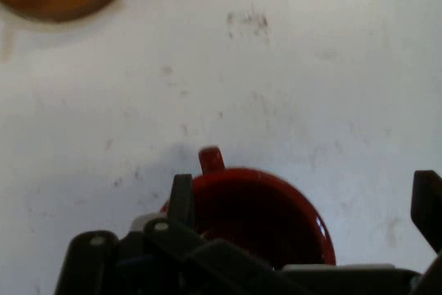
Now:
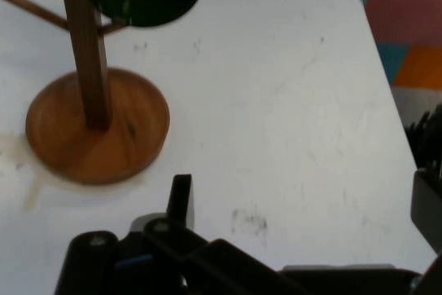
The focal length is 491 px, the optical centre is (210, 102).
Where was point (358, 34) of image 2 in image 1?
out of view
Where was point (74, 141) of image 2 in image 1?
out of view
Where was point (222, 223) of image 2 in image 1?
[217, 31]
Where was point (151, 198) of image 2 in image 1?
[135, 20]
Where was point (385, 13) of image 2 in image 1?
out of view
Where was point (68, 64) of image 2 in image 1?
out of view
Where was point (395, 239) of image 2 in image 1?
[415, 4]
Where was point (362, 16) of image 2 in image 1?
out of view
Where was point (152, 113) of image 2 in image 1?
out of view
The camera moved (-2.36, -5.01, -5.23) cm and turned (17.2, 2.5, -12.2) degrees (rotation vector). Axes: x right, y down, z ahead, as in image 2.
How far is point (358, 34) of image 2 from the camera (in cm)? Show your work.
Same point in image 1: out of view, so can't triangulate
Depth ≈ 66.6 cm
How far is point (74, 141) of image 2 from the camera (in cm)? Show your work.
Same point in image 1: out of view, so can't triangulate
Depth ≈ 51.1 cm
